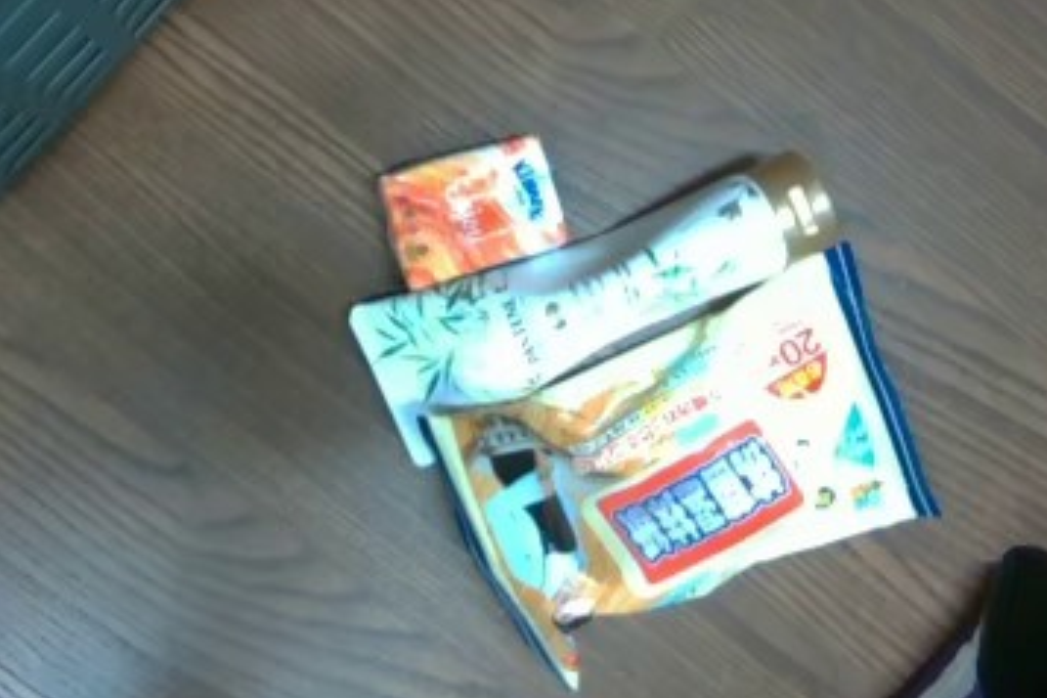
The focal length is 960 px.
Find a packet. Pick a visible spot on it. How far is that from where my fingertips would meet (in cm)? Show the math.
Where the fingertips would meet: at (459, 601), depth ~ 9.5 cm
Packet: at (714, 453), depth ~ 41.7 cm
Forward = object depth - fingertip depth = 41.7 - 9.5 = 32.2 cm
Right of the fingertips ~ 10.8 cm
Down from the fingertips ~ 4.9 cm
Straight-line distance = sqrt(forward**2 + right**2 + down**2) = sqrt(32.2**2 + 10.8**2 + 4.9**2) = 34.3 cm
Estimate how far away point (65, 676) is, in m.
0.424
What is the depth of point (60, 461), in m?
0.426
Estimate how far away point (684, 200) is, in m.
0.424
